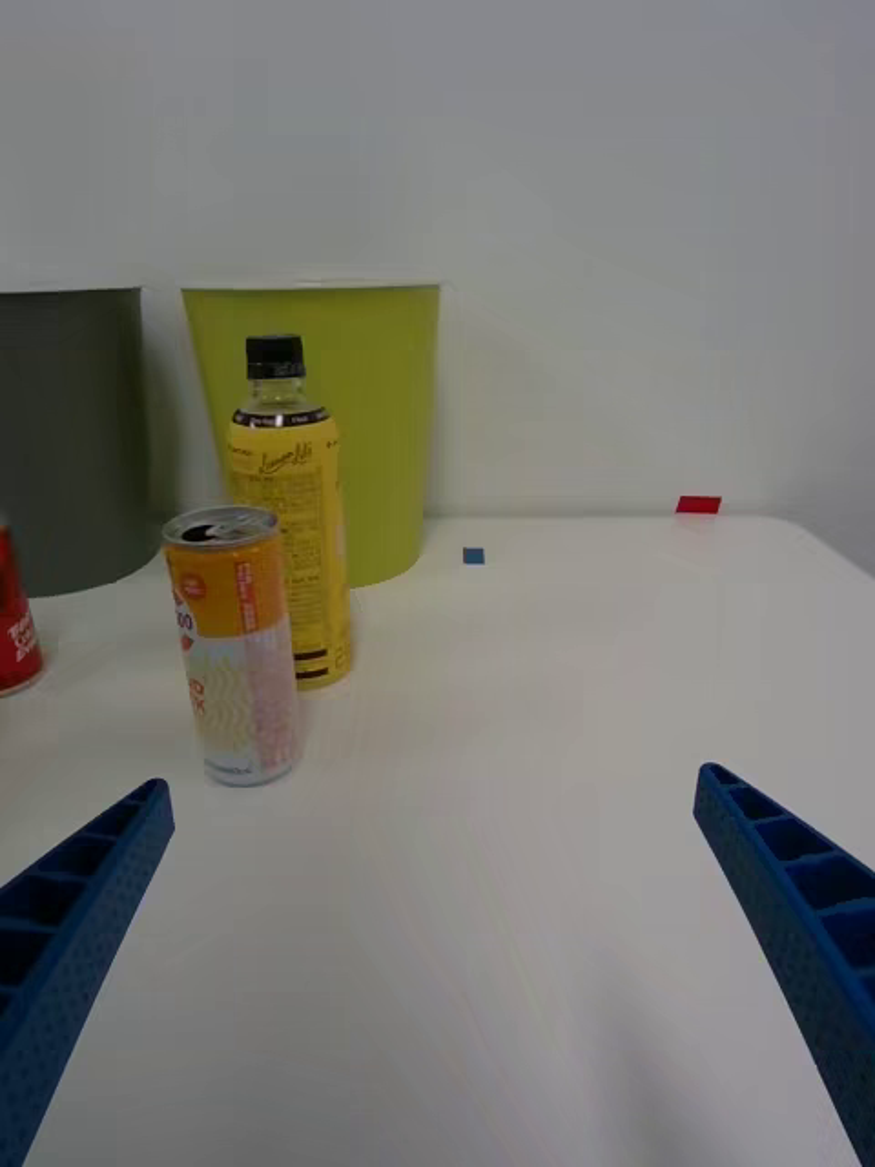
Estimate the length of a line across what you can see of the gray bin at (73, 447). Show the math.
Real span ~ 22.2 cm
Edge pixels: (61, 293), (84, 588)
Span in pixels = sqrt((84 - 61)**2 + (588 - 293)**2) = 296 px
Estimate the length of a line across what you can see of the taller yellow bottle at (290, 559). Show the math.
Real span ~ 20.5 cm
Edge pixels: (276, 335), (299, 688)
Span in pixels = sqrt((299 - 276)**2 + (688 - 335)**2) = 354 px
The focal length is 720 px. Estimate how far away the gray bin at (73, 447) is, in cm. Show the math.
Distance from the camera = focal length * real span / span in pixels = 720 * 22.2 / 296 = 54.0 cm
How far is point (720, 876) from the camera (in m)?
0.310
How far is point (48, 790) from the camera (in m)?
0.358
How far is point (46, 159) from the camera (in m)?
0.582
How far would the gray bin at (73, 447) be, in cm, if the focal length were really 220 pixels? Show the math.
Distance from the camera = focal length * real span / span in pixels = 220 * 22.2 / 296 = 16.5 cm
